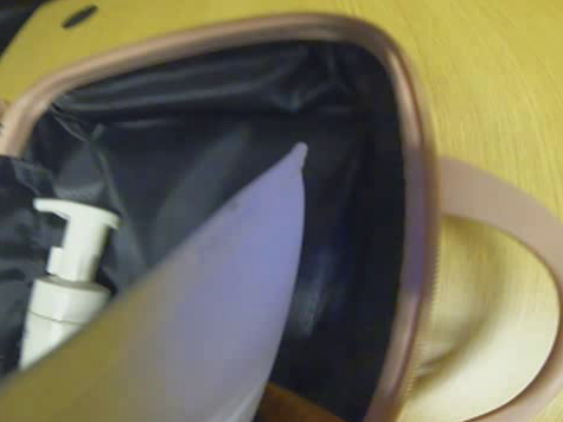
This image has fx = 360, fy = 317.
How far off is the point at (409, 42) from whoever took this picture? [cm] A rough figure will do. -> 23 cm
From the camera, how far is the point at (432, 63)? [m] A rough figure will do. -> 0.22 m
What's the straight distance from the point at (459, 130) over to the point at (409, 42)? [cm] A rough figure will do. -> 9 cm
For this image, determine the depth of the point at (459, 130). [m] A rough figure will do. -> 0.21 m
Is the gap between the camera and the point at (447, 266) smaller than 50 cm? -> yes
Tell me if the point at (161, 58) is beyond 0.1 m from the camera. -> yes
